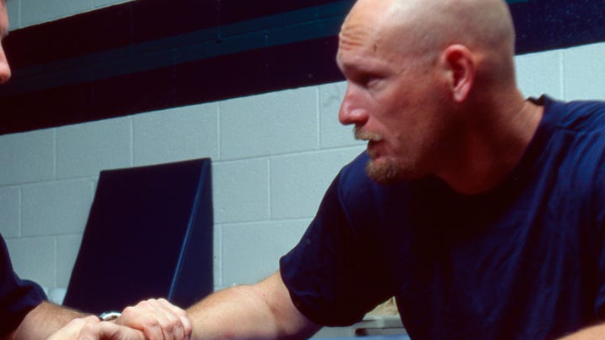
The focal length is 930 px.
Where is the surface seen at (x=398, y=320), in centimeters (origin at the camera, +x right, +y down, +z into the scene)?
(24, 38, 235)

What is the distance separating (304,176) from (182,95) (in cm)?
58

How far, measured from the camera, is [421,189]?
162 cm

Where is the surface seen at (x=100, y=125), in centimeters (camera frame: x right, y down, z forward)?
(-72, -16, 331)

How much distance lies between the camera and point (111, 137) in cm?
327

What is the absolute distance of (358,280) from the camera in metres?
1.72

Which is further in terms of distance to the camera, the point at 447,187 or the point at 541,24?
the point at 541,24

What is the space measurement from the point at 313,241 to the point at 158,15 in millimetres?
1681

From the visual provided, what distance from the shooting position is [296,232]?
278cm

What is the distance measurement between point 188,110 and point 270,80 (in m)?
0.34

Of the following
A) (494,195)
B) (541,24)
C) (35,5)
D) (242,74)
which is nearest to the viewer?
(494,195)

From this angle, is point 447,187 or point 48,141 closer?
point 447,187

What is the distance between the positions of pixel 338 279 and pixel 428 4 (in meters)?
0.52

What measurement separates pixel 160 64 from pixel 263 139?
1.70 feet

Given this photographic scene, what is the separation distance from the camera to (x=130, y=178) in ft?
10.3

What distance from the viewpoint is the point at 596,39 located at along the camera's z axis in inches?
92.8

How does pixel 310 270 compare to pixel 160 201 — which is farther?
pixel 160 201

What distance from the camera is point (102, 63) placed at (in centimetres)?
333

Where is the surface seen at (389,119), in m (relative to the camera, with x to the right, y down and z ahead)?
(0.14, -0.08, 1.55)

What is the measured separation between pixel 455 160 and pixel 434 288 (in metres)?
0.21

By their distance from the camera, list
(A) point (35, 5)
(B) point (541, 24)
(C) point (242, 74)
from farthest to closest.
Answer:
(A) point (35, 5)
(C) point (242, 74)
(B) point (541, 24)

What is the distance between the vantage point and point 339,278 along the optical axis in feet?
5.62

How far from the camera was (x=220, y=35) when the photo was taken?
9.90 feet
